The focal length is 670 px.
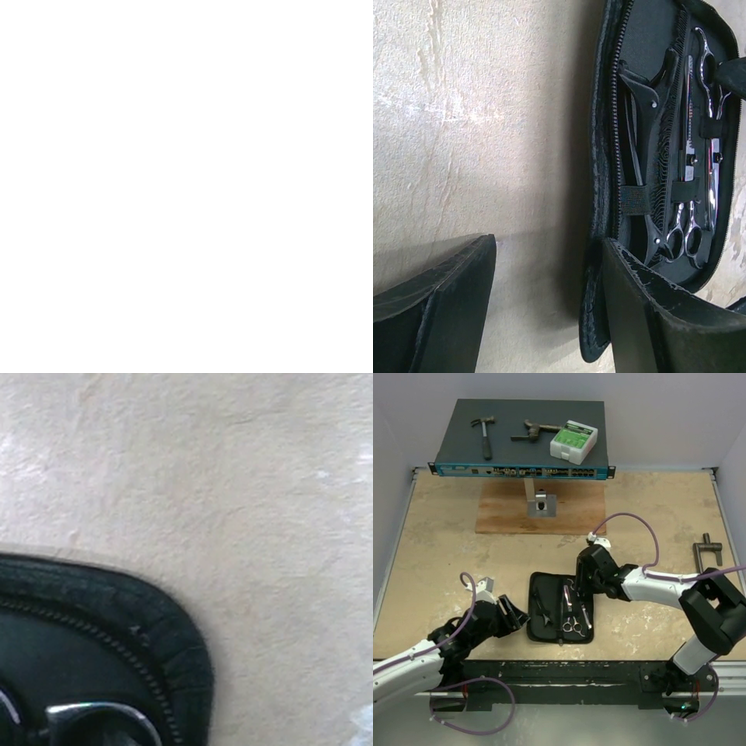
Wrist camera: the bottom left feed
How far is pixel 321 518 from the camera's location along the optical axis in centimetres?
14.5

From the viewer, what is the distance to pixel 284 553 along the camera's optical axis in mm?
146

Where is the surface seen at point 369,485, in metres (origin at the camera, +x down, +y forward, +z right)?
(-0.014, 0.144, 0.034)

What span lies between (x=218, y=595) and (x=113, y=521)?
0.090 feet

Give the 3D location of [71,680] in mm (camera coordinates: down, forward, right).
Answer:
(27, 146, -25)

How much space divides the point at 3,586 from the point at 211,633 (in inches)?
1.85

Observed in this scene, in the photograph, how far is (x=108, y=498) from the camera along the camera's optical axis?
0.147 meters

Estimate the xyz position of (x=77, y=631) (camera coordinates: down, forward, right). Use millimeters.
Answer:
(16, 145, -24)

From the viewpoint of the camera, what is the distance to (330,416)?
0.143 m

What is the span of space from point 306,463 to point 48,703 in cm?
7.4

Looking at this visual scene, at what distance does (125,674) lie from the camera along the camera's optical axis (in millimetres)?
146

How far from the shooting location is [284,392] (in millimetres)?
143

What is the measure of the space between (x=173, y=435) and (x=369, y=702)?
69 millimetres

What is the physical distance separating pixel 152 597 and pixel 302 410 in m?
0.047

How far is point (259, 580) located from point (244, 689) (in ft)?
0.079

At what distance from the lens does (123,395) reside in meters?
0.145

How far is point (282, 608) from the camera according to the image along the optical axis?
14.7 centimetres

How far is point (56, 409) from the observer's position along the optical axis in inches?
5.75
